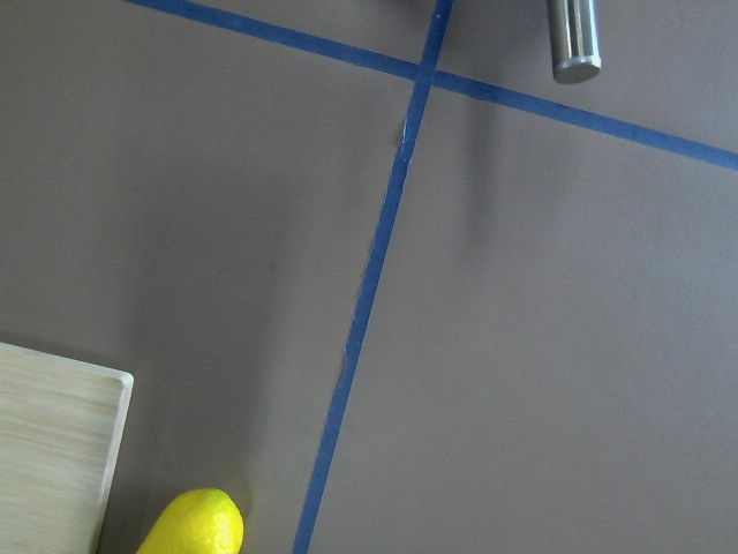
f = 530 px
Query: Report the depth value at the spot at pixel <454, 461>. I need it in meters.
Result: ~0.348 m
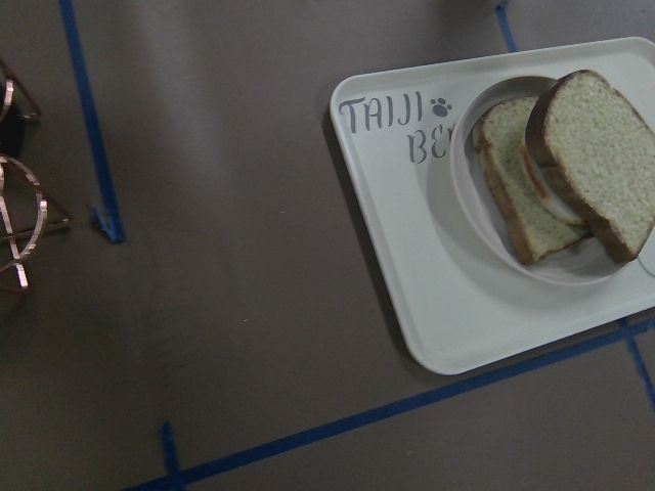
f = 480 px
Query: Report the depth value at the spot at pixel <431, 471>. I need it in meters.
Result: ~0.366 m
